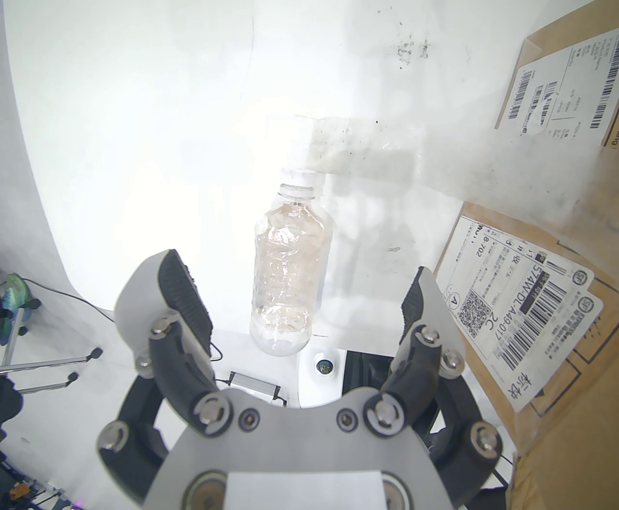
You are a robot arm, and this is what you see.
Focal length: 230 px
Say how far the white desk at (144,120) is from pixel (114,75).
~4.8 centimeters
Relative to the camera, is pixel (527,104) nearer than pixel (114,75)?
Yes
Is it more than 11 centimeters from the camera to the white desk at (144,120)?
Yes
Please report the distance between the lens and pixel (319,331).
~29.4 centimeters
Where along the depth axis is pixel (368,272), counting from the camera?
~25.0 centimeters
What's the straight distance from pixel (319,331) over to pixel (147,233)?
~23.9 centimeters
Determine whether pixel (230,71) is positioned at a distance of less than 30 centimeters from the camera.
Yes
